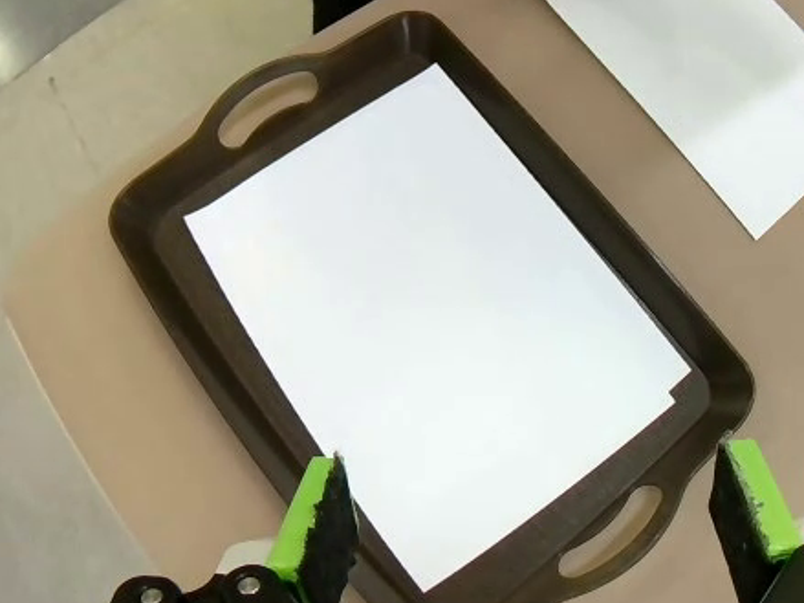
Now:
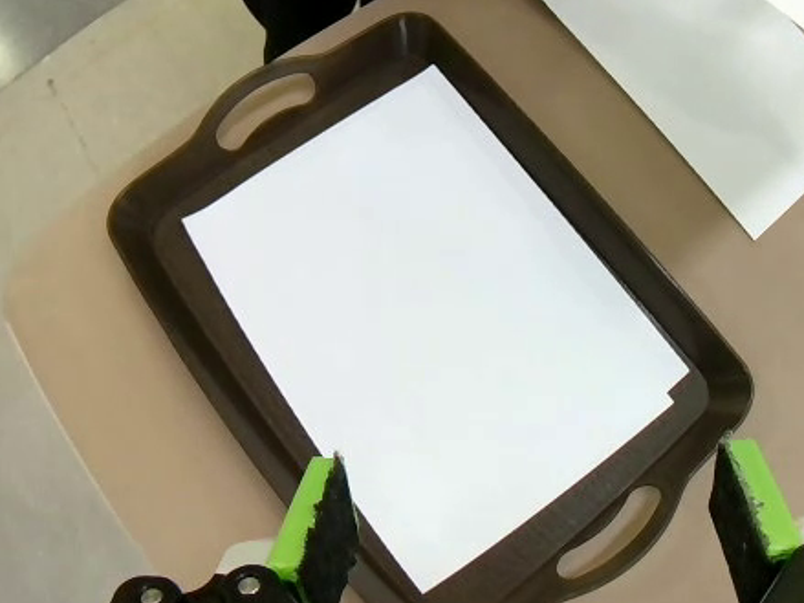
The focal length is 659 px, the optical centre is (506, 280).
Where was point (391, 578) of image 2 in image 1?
[392, 577]
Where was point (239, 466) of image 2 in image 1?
[239, 464]
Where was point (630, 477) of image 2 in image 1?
[632, 476]
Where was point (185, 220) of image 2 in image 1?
[187, 218]
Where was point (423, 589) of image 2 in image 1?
[425, 588]
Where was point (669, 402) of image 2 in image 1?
[670, 402]
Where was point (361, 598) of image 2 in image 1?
[362, 597]
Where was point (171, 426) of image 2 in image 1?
[172, 424]
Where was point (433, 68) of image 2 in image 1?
[435, 67]
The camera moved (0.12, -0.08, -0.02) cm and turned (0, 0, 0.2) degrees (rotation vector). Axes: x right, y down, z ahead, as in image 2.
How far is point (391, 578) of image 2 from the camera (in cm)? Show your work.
In image 1: (392, 577)
Lens distortion: too large to triangulate
Depth by eye ≈ 39.0 cm
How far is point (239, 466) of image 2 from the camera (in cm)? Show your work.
In image 1: (239, 464)
Lens distortion: too large to triangulate
Depth by eye ≈ 39.2 cm
